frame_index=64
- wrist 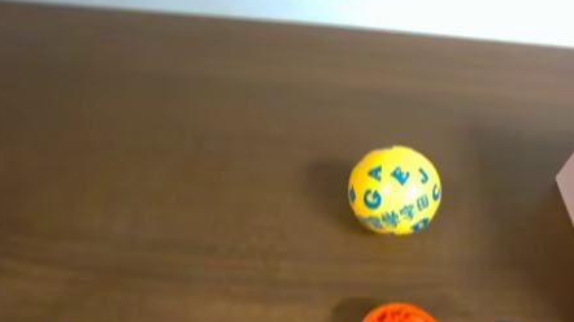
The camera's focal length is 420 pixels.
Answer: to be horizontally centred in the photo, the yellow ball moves left.
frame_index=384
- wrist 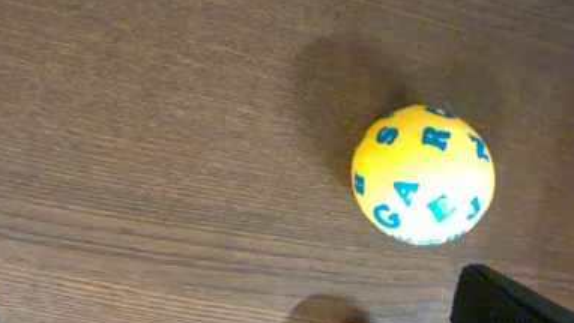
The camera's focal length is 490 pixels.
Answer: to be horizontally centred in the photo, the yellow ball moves left.
